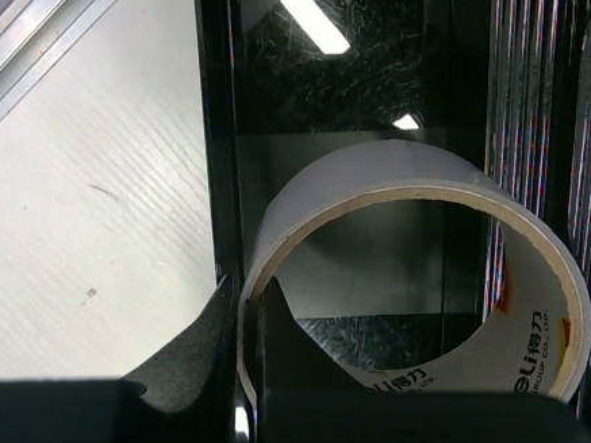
(1) Say which is more distant from the camera: pixel 89,253 or pixel 463,199.
Solution: pixel 89,253
(2) Say which is more distant from the camera: pixel 329,27 or pixel 510,258.
Solution: pixel 329,27
(3) Could you estimate how far pixel 244,123 is from the camera, in metres?
Solution: 0.216 metres
(4) I'm wondering how far pixel 244,123 is from pixel 510,258. Use metres.
Solution: 0.113 metres
(5) Depth to pixel 425,303, please. Use metres.
Solution: 0.226 metres
(6) Tell me if pixel 356,326 is nearer to the camera than 0.5 metres. Write 1 for yes and 0 for no.
Solution: 1
(7) Length of the straight line joining pixel 356,326 and pixel 89,253, in metres?
Solution: 0.123 metres
